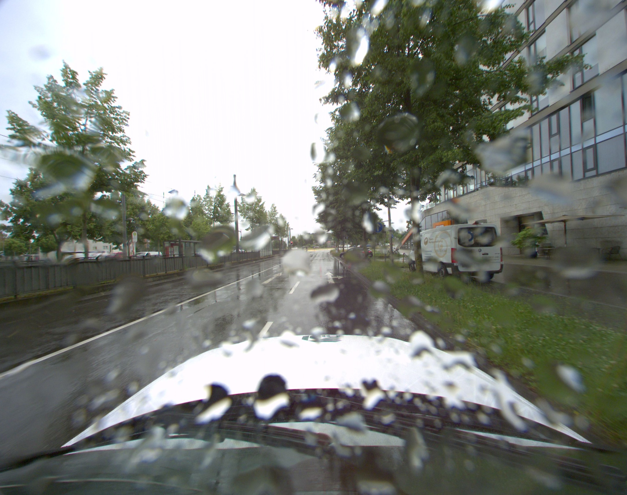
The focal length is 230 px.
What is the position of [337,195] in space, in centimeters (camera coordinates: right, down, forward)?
(149, -377, 1783)

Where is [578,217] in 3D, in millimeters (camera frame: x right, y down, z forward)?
(14238, -1561, 12829)

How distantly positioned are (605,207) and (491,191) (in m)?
9.32

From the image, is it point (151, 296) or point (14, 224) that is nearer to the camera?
point (151, 296)

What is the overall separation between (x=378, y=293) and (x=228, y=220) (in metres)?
14.8

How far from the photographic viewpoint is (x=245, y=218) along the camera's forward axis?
27.4 m

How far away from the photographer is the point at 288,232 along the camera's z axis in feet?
160

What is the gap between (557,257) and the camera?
16.4m

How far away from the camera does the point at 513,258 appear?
17.8 meters

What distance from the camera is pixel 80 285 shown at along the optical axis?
762cm

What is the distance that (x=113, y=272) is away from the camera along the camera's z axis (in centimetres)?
884

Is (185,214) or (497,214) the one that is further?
(185,214)

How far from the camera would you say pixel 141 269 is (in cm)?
1020

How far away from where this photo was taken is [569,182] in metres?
15.6

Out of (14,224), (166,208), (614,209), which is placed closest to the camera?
(614,209)

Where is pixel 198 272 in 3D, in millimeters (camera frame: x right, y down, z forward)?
(-7437, 1639, 14571)

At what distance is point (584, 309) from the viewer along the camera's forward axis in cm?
533

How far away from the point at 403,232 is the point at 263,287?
811 cm

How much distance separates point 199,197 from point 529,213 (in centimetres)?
2609

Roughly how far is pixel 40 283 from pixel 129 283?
2810 millimetres

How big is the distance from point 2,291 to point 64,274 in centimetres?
149

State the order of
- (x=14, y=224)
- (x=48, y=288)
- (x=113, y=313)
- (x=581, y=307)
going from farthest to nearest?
(x=14, y=224)
(x=113, y=313)
(x=48, y=288)
(x=581, y=307)

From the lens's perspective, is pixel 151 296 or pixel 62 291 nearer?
pixel 62 291
